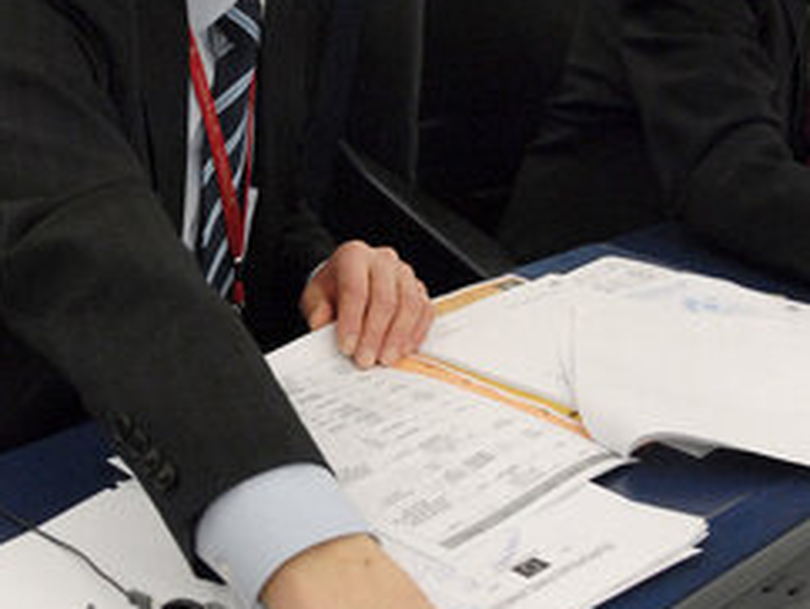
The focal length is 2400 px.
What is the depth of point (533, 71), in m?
2.27
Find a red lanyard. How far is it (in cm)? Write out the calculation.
Position in the image: (225, 165)
Endpoints: (192, 31), (242, 306)
Size in the image = sqrt((242 - 192)**2 + (306 - 31)**2) = 280 px
Real size ~ 18.9 cm
Distance = focal length * real size / size in the image = 2400 * 18.9 / 280 = 162.0 cm
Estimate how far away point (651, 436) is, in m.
1.39
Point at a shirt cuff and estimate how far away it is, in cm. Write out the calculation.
Position in the image: (272, 523)
Endpoints: (202, 560), (339, 490)
Size in the image = sqrt((339 - 202)**2 + (560 - 490)**2) = 154 px
Real size ~ 7.8 cm
Distance = focal length * real size / size in the image = 2400 * 7.8 / 154 = 121.6 cm
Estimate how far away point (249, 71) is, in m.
1.65
